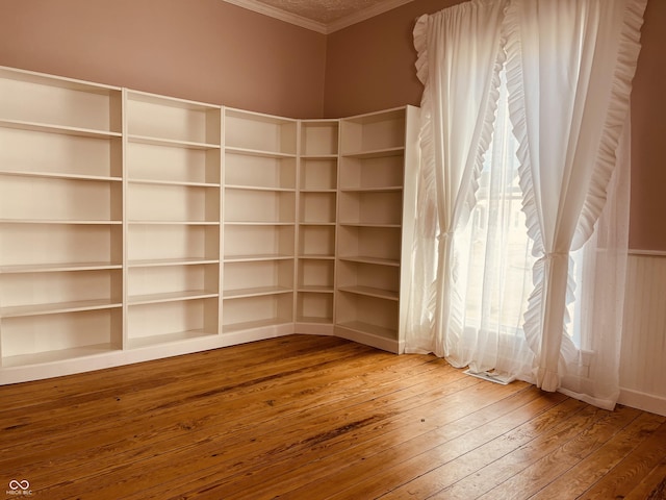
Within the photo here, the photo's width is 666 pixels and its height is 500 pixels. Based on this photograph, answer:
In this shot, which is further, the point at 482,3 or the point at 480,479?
the point at 482,3

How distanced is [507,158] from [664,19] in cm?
116

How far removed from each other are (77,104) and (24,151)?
49cm

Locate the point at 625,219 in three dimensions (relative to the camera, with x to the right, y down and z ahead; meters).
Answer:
(1.75, -0.18, 2.92)

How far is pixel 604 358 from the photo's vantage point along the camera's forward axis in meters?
3.01

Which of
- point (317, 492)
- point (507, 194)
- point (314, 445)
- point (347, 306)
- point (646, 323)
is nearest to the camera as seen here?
point (317, 492)

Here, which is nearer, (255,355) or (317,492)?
(317,492)

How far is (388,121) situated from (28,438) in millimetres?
3482

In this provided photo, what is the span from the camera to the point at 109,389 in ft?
10.3

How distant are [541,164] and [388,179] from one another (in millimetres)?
1472

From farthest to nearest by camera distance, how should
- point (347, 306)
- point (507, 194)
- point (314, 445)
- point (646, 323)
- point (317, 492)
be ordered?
point (347, 306), point (507, 194), point (646, 323), point (314, 445), point (317, 492)

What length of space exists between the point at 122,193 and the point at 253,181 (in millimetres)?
1272

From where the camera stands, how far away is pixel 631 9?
285 centimetres

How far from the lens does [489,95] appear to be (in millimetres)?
3488

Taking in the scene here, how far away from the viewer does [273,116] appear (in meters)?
4.39

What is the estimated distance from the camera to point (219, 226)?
4051 millimetres

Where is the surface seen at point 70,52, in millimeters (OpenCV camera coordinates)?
(-1914, -1437, 3562)

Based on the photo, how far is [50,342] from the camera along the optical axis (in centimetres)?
353

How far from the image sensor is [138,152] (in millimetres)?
3824

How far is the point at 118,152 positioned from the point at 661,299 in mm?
3729

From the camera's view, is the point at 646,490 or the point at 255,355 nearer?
the point at 646,490

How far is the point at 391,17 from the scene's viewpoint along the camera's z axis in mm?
4418

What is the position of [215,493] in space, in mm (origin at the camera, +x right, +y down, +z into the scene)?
(-477, 991, 1993)
